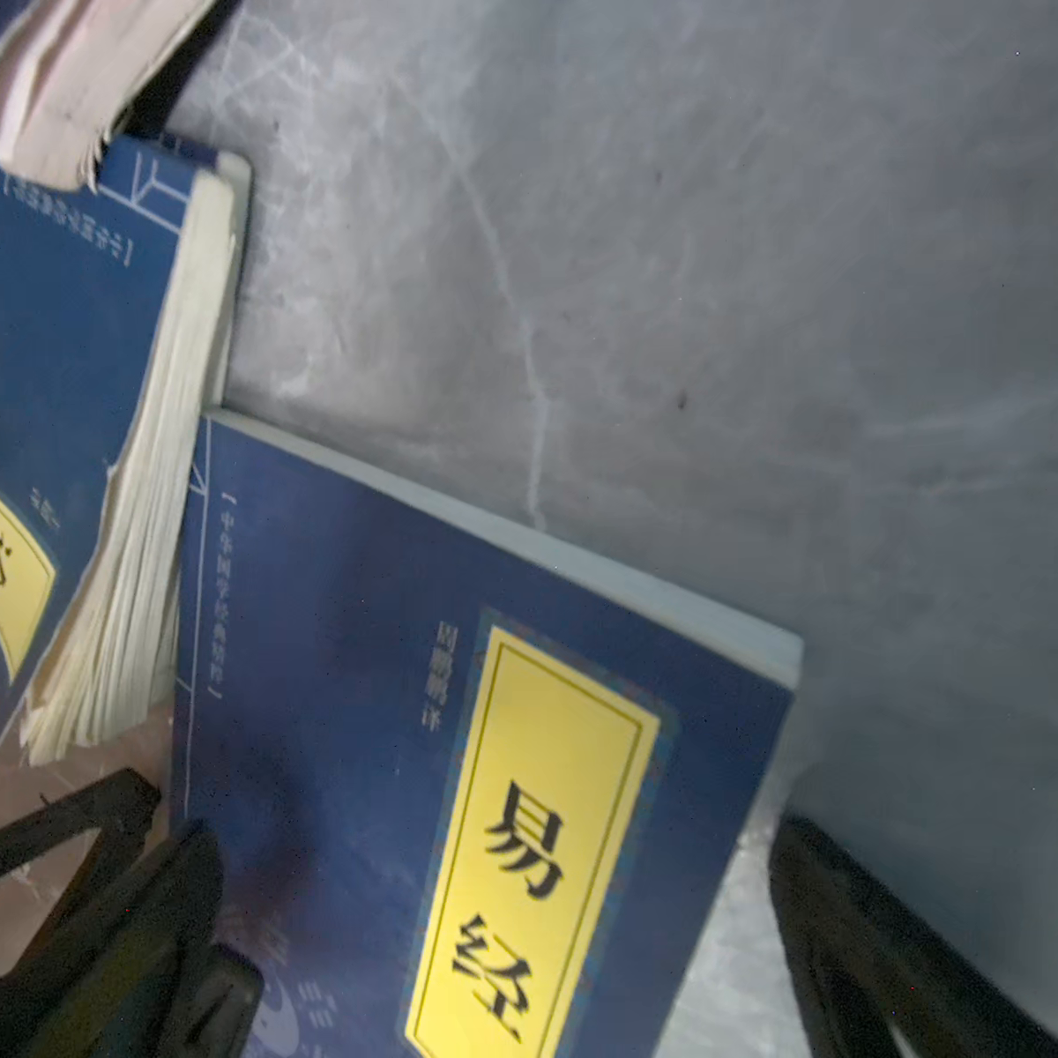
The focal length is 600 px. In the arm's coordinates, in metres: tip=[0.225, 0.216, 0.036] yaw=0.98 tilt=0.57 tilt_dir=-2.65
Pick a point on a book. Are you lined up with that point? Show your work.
Book: pixel (480, 725)
Where the gripper would land: (516, 810)
Error right in the image ≈ -0.008 m
Error up in the image ≈ 0.013 m
Image right, in the arm's axes = (cos(yaw), sin(yaw)) = (cos(0.98), sin(0.98)) = (0.557, 0.830)
Image up, in the arm's axes = (-sin(yaw), cos(yaw)) = (-0.830, 0.557)
Move = error right × image right + error up × image up = -0.008 × (0.557, 0.830) + 0.013 × (-0.830, 0.557) = (-0.015, 0.001) m
Goal = tip + move = (0.225, 0.216) + (-0.015, 0.001) = (0.210, 0.217) m
Distance to move = √((-0.015)² + 0.001²) = 0.015 m
Lined up (within 0.02 m)? 0.015 < 0.02, so yes
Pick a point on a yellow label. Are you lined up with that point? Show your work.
Yellow label: pixel (562, 740)
Where the gripper would land: (516, 810)
Error right in the image ≈ 0.008 m
Error up in the image ≈ 0.015 m
Image right, in the arm's axes = (cos(yaw), sin(yaw)) = (cos(0.98), sin(0.98)) = (0.557, 0.830)
Image up, in the arm's axes = (-sin(yaw), cos(yaw)) = (-0.830, 0.557)
Move = error right × image right + error up × image up = 0.008 × (0.557, 0.830) + 0.015 × (-0.830, 0.557) = (-0.008, 0.015) m
Goal = tip + move = (0.225, 0.216) + (-0.008, 0.015) = (0.217, 0.231) m
Distance to move = √((-0.008)² + 0.015²) = 0.017 m
Lined up (within 0.02 m)? 0.017 < 0.02, so yes
